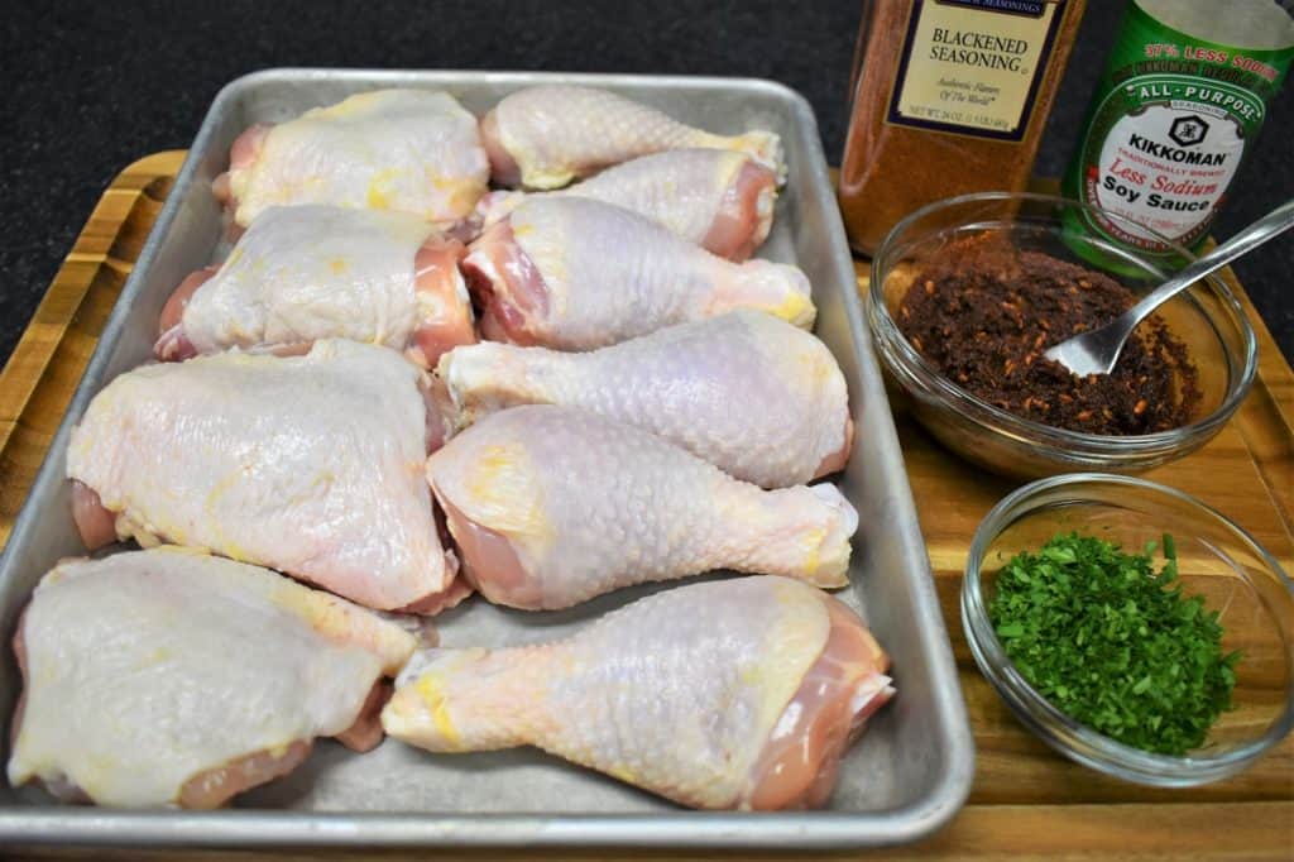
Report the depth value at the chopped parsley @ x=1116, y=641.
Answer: 370 millimeters
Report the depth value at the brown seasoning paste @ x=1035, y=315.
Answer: 445 millimeters
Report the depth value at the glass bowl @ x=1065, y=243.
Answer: 474 millimeters
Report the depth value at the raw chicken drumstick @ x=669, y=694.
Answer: 355 millimeters
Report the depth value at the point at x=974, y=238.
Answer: 476 millimeters
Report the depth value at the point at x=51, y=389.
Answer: 443 millimeters
